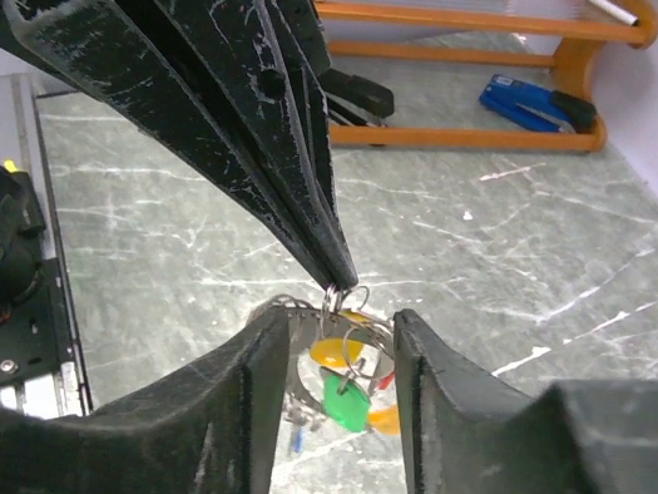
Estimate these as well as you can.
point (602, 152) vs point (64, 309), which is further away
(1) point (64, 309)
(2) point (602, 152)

(2)

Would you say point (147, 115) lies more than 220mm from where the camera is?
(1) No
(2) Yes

(1)

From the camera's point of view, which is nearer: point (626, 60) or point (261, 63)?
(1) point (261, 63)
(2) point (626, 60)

(1)

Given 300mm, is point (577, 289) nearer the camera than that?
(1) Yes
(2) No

(2)

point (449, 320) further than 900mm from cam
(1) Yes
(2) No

(2)

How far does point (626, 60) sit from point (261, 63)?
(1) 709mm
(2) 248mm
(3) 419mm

(1)

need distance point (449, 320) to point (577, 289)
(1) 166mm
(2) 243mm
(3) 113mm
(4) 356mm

(1)

